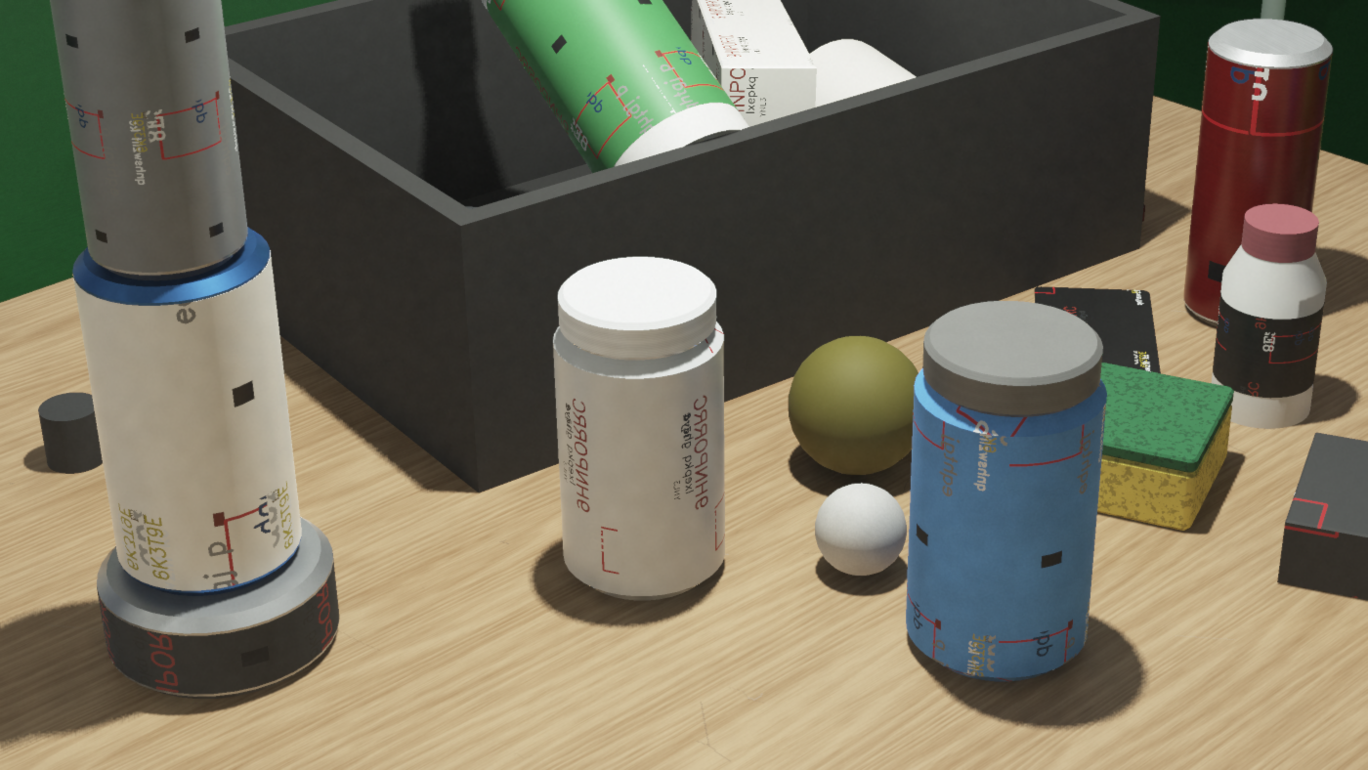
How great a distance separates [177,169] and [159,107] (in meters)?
0.022

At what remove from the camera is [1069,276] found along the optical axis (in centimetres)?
111.2

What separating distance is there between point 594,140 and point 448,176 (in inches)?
8.84

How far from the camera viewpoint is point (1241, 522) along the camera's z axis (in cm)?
91.6

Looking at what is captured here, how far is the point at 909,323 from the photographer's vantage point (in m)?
1.059

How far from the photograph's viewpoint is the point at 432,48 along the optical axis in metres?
1.147

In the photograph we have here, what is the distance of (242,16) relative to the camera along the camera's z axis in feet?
12.218

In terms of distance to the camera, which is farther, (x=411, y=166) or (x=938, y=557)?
(x=411, y=166)

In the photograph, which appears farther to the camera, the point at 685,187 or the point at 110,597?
the point at 685,187

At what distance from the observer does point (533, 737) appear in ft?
2.629

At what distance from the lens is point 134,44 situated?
72.0 cm

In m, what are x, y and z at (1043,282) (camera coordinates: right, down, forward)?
(0.171, -0.049, 1.104)

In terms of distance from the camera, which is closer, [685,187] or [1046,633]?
[1046,633]

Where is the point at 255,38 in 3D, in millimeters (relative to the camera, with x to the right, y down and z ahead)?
(-201, -163, 1086)

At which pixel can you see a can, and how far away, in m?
(1253,141), 1.010 m

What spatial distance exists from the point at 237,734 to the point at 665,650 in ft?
0.512

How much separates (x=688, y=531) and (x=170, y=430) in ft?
0.640

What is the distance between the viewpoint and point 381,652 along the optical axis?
0.847m
